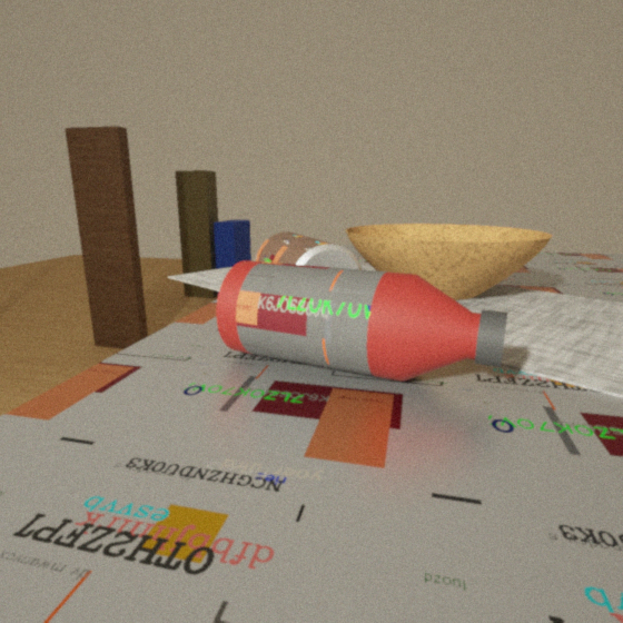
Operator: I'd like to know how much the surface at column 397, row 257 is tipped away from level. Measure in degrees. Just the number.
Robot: 51
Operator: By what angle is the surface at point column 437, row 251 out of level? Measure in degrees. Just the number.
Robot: 59
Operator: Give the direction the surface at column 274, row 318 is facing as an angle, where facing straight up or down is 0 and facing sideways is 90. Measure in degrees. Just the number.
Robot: 82
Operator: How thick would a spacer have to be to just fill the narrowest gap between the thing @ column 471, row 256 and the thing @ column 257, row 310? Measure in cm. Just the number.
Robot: 11
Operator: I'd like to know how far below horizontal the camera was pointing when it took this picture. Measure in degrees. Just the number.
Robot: 16
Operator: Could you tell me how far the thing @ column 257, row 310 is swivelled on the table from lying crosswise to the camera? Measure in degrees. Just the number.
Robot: 25
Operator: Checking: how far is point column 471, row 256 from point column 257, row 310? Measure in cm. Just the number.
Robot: 21
